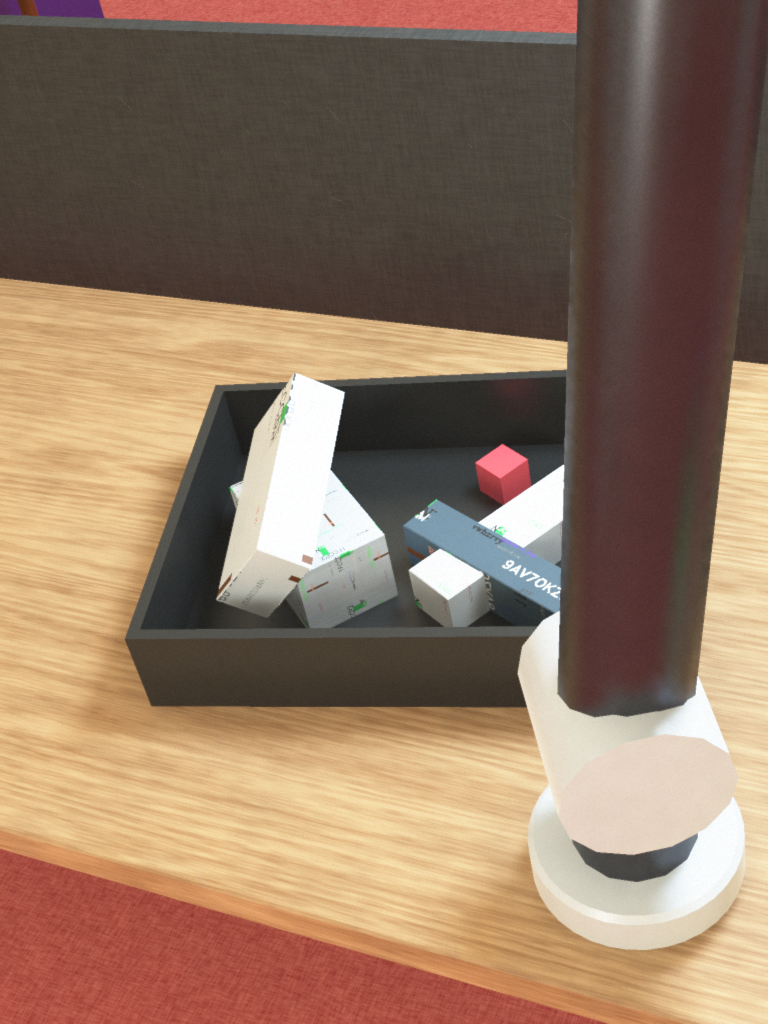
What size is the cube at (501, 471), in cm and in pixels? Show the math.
Actual size ≈ 4.2 cm
Opposite edges: (489, 453), (517, 495)
Size in pixels = √((517 − 489)² + (495 − 453)²) = 50 px
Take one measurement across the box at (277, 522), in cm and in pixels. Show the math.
Actual size ≈ 18.7 cm
Opposite edges: (257, 614), (309, 379)
Size in pixels = √((309 − 257)² + (614 − 379)²) = 241 px
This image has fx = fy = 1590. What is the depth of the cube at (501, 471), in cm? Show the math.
Distance = focal length × actual size / size in pixels = 1590 × 4.2 / 50 = 133.6 cm
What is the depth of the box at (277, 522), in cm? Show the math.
Distance = focal length × actual size / size in pixels = 1590 × 18.7 / 241 = 123.4 cm
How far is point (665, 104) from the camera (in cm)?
64.6
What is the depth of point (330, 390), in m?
1.249
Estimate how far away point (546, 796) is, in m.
1.047
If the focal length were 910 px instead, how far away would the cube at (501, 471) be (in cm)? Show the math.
Distance = focal length × actual size / size in pixels = 910 × 4.2 / 50 = 76.4 cm
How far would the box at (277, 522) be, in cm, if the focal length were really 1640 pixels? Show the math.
Distance = focal length × actual size / size in pixels = 1640 × 18.7 / 241 = 127.3 cm
